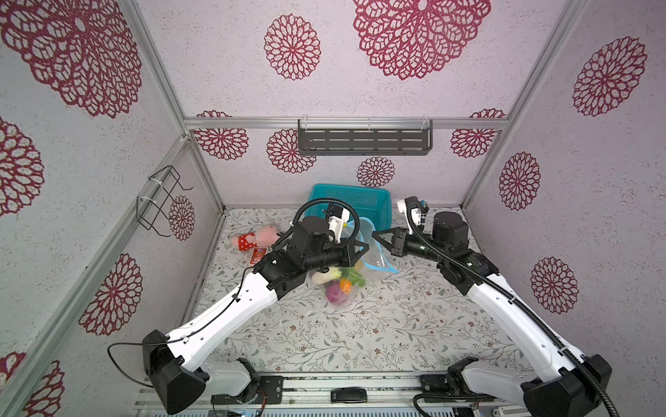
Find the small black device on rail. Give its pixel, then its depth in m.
(339, 394), 0.723 m
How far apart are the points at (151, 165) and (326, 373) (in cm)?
83.9
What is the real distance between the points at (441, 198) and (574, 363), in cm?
95.6
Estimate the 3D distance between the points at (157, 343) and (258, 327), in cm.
49.5
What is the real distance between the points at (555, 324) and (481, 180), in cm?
61.3
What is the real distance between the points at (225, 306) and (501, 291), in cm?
50.0
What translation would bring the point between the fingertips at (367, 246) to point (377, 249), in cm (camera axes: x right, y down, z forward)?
3.1, 0.8, 2.2
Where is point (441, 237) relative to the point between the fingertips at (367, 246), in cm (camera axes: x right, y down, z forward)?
14.4, -2.8, -11.5
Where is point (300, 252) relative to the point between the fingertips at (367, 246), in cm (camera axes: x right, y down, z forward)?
-15.3, 0.2, -16.2
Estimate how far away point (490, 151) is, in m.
1.044
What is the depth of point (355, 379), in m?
0.784
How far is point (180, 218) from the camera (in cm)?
96.2
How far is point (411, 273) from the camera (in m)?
1.009
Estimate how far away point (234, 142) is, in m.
1.021
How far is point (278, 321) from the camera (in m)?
0.886
